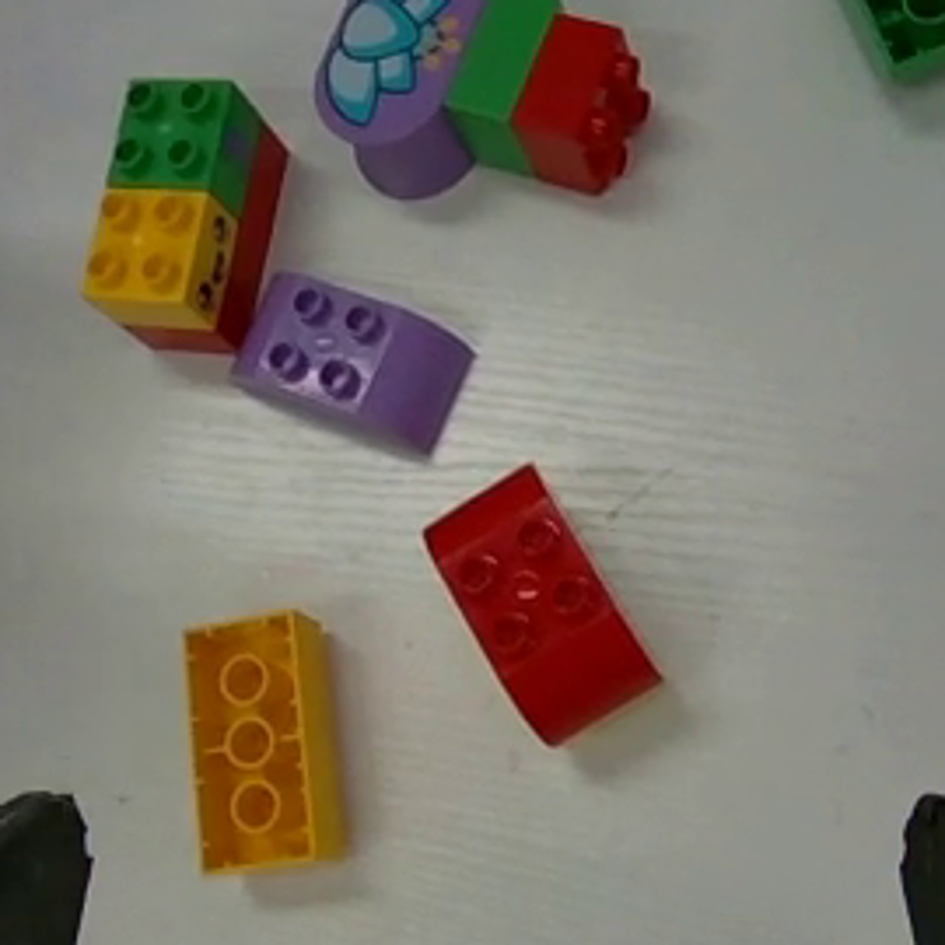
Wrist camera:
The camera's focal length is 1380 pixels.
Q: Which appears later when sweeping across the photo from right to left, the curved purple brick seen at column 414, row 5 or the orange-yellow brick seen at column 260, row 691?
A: The orange-yellow brick.
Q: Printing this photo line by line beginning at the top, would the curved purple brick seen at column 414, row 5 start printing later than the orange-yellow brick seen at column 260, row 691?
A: No.
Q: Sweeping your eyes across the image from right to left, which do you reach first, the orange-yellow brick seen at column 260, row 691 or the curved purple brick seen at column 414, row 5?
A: The curved purple brick.
